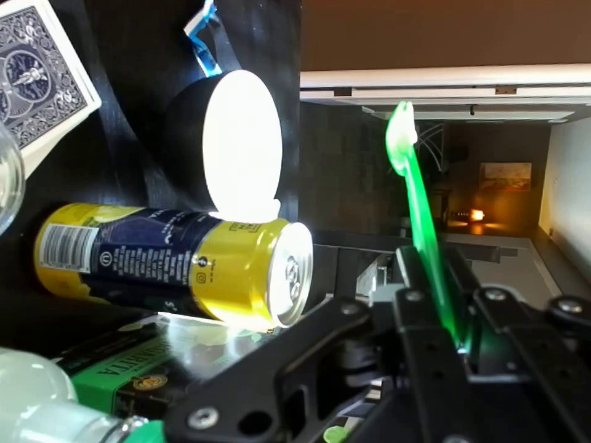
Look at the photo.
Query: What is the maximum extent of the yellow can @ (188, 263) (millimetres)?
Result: I'd guess 149 mm.
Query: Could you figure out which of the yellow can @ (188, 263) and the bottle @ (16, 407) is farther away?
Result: The yellow can is further.
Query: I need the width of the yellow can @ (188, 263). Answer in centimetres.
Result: The yellow can @ (188, 263): about 5.3 cm.
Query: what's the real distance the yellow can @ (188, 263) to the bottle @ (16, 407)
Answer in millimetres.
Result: It's about 94 mm.
